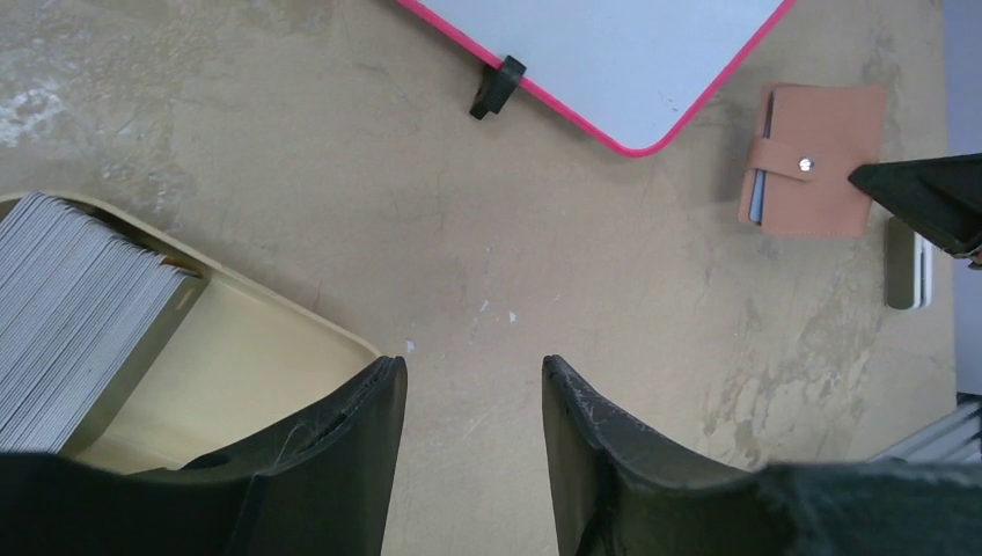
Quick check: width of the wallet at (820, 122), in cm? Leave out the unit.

7.4

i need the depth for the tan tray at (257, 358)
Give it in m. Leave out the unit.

0.260

